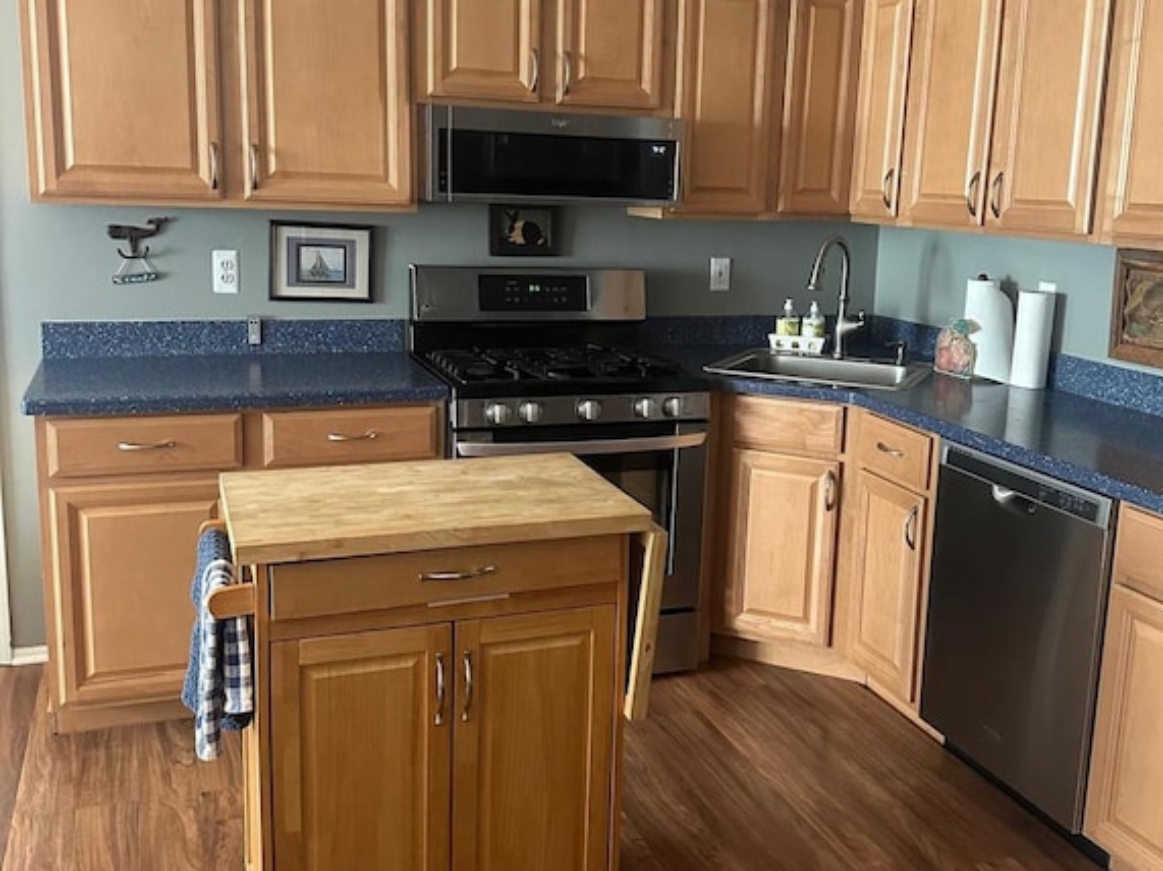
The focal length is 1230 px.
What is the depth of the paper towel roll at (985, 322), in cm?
384.0
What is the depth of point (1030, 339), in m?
3.684
